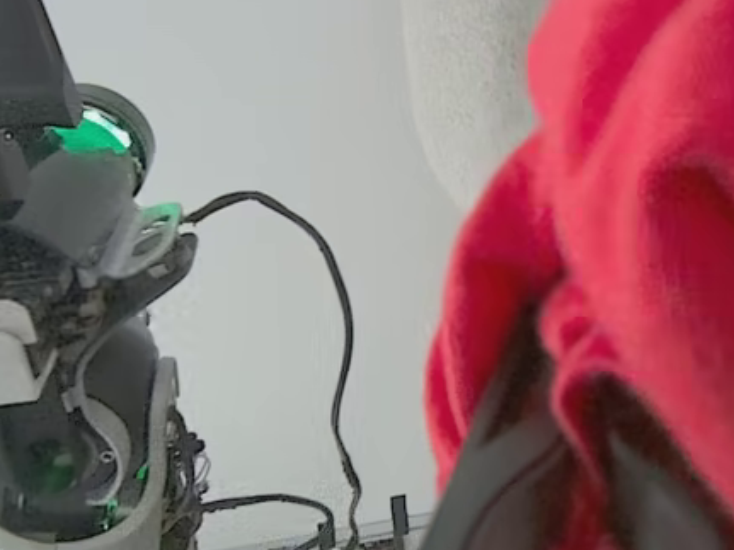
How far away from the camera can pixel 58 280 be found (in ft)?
0.764

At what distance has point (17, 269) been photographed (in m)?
0.225

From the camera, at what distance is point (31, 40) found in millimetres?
268

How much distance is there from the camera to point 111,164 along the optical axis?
275 millimetres

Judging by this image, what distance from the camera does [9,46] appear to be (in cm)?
26.6

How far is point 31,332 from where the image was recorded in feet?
0.717

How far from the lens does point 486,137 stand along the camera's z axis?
0.337 m
